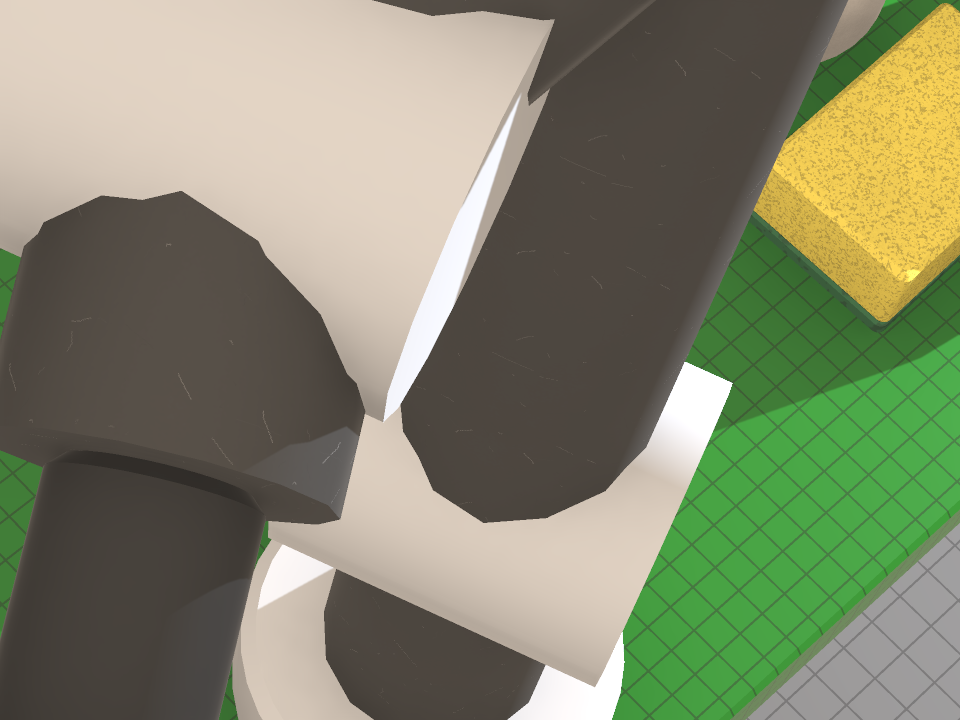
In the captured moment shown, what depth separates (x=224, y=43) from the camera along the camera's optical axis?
55.5 cm

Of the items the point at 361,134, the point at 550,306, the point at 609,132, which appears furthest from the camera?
the point at 550,306

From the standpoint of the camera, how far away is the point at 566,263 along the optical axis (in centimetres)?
70.6

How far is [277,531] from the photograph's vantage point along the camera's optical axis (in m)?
0.837

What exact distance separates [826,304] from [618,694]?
0.173 meters

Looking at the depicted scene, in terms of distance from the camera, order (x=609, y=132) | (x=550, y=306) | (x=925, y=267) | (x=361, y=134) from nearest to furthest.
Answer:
(x=361, y=134)
(x=609, y=132)
(x=550, y=306)
(x=925, y=267)

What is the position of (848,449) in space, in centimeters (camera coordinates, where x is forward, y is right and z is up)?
(103.8, 11.6, -2.8)

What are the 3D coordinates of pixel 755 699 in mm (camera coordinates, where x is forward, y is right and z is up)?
(1002, 83, -103)

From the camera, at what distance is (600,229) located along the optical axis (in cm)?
69.1

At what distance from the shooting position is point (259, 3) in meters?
0.556

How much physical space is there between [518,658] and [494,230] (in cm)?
20.4

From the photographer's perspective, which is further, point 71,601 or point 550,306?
point 550,306

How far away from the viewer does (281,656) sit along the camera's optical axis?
0.938 metres

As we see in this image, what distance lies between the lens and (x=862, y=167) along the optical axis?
104.5 centimetres

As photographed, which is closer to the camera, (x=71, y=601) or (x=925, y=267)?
(x=71, y=601)

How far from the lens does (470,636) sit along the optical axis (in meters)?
0.868

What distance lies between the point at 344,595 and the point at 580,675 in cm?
9.0

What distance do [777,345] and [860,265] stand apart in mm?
37

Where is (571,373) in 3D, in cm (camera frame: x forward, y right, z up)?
(74.4, 2.1, -0.3)

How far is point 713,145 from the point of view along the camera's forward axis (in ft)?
2.179

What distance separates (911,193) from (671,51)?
421 millimetres

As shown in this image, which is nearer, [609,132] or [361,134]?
[361,134]

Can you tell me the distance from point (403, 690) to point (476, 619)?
8.2 centimetres
